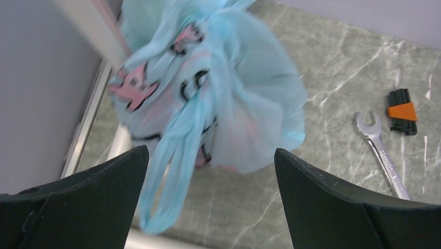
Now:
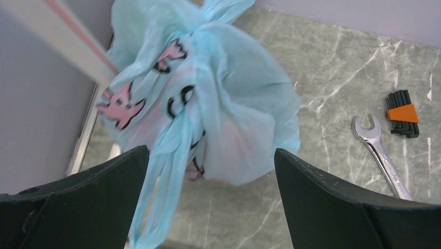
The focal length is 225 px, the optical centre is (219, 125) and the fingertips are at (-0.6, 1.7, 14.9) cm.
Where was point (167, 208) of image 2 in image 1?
[179, 191]
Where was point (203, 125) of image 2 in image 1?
[215, 110]
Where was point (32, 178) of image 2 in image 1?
[28, 163]
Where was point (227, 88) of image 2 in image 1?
[239, 75]
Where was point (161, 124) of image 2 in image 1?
[174, 107]
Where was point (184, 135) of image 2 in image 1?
[197, 119]
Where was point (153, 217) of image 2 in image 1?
[164, 200]
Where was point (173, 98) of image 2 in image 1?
[187, 82]
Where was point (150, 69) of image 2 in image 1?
[166, 50]
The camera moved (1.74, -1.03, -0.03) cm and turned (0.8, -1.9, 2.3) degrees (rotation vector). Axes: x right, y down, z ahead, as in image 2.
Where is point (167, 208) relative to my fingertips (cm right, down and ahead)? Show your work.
Match in image 1: (179, 191)
Lens distortion: small
With the camera's turn undone = (179, 191) rotated by (-0.8, 1.9, -2.3) degrees = (189, 195)
Shift in x = 189 - 167 = 22 px
Pixels from centre = 189 - 219 = -30 px
Depth = (focal length · move right - pixels from centre · move ahead) / shift = (225 · 1.74 - (-30) · (-0.03)) / 22 = (391.5 - 0.9) / 22 = 390.6 / 22 = 17.8 cm
Right of the camera = (x - centre x) · depth / focal length = (167 - 219) · 17.8 / 225 = -4.1 cm
Down from the camera = (y - centre y) · depth / focal length = (208 - 125) · 17.8 / 225 = 6.6 cm
From the fingertips = (right, down, depth) - fingertips = (-4.1, 6.6, 17.8) - (-0.6, 1.7, 14.9) = (-3.5, 4.9, 2.9) cm
Would the fingertips close on that exact spot? no
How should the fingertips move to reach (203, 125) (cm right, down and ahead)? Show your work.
Match in image 1: (215, 110)
Lens distortion: small
With the camera's turn undone = (215, 110) rotated by (-0.8, 1.9, -2.3) degrees = (222, 113)
Shift in x = 222 - 203 = 19 px
Pixels from centre = 222 - 219 = 3 px
Depth = (focal length · move right - pixels from centre · move ahead) / shift = (225 · 1.74 - 3 · (-0.03)) / 19 = (391.5 - (-0.09)) / 19 = 391.59 / 19 = 20.6 cm
Right of the camera = (x - centre x) · depth / focal length = (203 - 219) · 20.6 / 225 = -1.5 cm
Down from the camera = (y - centre y) · depth / focal length = (125 - 125) · 20.6 / 225 = 0.0 cm
From the fingertips = (right, down, depth) - fingertips = (-1.5, 0.0, 20.6) - (-0.6, 1.7, 14.9) = (-0.9, -1.7, 5.7) cm
Would the fingertips close on that exact spot? no
